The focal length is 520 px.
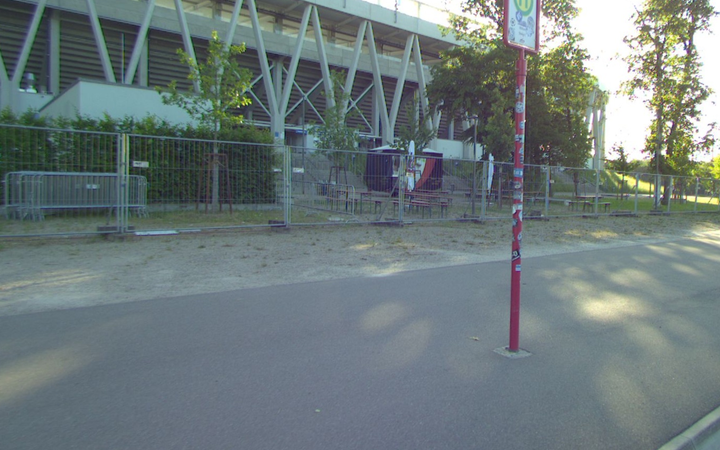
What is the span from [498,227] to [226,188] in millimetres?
9043

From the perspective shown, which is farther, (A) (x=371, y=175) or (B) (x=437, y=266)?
(A) (x=371, y=175)

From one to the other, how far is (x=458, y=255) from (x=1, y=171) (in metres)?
12.4

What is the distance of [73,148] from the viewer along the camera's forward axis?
15.6m

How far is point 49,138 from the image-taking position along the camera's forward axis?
15.5 metres

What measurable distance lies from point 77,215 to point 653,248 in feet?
45.9

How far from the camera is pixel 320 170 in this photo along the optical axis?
52.3 meters

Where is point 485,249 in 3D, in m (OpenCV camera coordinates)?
(2.54, 0.47, 10.47)

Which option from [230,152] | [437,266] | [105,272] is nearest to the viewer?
[105,272]

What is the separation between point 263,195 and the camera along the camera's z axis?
1879cm

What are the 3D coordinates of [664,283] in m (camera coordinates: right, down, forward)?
(4.38, 0.82, 7.24)

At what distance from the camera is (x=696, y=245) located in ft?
39.5

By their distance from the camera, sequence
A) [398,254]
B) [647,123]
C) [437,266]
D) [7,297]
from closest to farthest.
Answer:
[7,297] < [437,266] < [398,254] < [647,123]

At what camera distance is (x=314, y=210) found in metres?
18.7

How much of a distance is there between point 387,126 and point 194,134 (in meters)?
52.2

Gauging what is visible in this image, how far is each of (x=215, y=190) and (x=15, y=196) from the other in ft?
18.2

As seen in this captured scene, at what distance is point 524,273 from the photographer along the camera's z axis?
311 inches

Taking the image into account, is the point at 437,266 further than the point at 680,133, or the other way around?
the point at 680,133

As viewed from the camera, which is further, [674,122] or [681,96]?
[674,122]

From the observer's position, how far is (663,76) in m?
31.7

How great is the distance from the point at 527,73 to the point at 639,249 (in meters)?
8.74

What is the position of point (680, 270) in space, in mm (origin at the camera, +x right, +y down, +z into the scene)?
(5384, 741, 8440)

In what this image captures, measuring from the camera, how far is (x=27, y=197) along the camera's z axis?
43.3ft
